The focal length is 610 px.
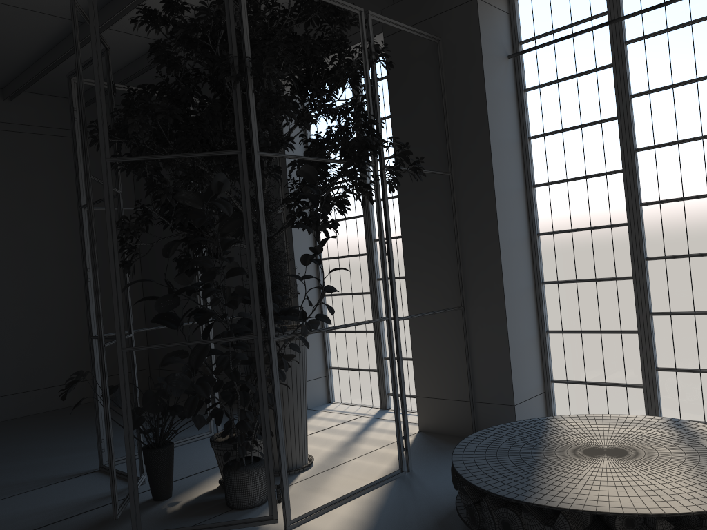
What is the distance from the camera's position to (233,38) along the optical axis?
3626 mm

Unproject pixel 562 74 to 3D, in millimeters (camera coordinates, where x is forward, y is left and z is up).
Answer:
(5076, -1731, 1577)

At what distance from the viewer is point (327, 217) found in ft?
14.6

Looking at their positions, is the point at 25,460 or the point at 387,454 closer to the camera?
the point at 387,454

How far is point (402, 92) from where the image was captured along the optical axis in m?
5.50

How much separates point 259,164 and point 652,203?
9.82 ft

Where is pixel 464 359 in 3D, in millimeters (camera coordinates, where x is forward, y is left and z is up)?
(5202, -942, -807)

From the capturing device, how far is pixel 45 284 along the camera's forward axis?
27.2 ft

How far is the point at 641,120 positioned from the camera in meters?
4.67

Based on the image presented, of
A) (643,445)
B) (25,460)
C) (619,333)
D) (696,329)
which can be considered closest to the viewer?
(643,445)

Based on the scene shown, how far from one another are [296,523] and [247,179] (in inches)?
81.8

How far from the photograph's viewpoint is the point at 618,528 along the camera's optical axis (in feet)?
8.77

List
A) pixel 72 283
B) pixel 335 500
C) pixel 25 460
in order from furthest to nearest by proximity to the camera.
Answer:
pixel 72 283
pixel 25 460
pixel 335 500

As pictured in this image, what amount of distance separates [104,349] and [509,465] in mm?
2575

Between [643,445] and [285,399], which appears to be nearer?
[643,445]

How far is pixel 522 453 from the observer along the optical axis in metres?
3.51

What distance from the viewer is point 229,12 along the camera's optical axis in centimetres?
363

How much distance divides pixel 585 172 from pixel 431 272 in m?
1.51

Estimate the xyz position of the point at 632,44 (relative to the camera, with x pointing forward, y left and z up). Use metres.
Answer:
(4.69, -2.14, 1.69)

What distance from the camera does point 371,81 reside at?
495 centimetres

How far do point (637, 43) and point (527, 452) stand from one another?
10.5 feet

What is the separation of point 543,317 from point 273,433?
2.47 m

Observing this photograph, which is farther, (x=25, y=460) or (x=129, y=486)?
(x=25, y=460)
